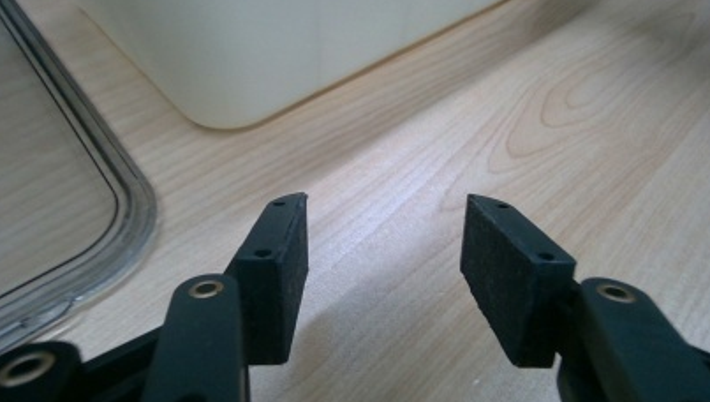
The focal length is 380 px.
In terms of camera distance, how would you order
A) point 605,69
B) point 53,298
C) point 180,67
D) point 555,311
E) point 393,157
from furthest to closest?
point 605,69
point 393,157
point 180,67
point 53,298
point 555,311

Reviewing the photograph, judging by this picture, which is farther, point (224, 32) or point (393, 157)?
point (393, 157)

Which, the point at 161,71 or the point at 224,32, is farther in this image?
the point at 161,71

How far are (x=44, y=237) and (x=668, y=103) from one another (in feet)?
0.909

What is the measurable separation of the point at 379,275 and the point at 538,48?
0.578 ft

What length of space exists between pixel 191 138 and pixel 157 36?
0.044 m

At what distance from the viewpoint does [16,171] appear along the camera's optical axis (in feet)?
0.482

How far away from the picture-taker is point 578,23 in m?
0.241

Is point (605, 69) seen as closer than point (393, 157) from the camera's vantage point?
No

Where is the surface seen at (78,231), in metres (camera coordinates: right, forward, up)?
(-0.096, 0.131, -0.011)

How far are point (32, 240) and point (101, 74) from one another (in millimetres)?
101

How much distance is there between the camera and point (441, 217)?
0.142 metres

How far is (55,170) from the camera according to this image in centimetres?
14.8

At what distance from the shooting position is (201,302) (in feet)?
0.204

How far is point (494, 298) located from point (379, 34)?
14.3 cm

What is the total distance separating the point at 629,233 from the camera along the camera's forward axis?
0.461 ft

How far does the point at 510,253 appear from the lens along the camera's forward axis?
77 millimetres

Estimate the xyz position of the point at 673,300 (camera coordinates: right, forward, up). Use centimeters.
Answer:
(10.3, 12.4, -3.2)

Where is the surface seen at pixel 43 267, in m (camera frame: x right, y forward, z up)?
(-0.102, 0.122, -0.022)

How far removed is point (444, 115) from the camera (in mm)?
180

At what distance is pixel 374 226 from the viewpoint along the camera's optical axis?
0.139 metres

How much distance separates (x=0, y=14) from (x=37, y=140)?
12.7 centimetres

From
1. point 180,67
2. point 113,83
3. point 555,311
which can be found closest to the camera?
point 555,311
